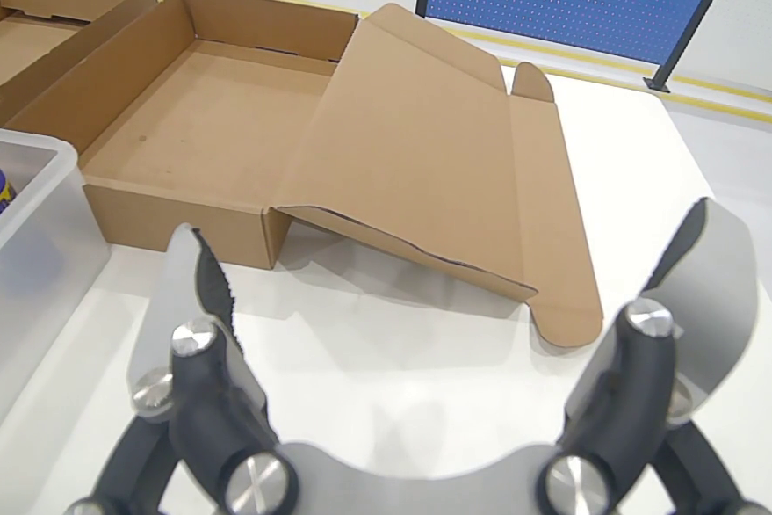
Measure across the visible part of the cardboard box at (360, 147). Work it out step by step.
Physical span ≈ 48.1 cm
Opposite edges: (62, 78), (576, 198)
Span in the image = sqrt((576 - 62)^2 + (198 - 78)^2) = 528 px
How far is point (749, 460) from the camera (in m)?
0.27
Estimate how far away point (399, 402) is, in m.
0.27
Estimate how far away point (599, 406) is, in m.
0.07
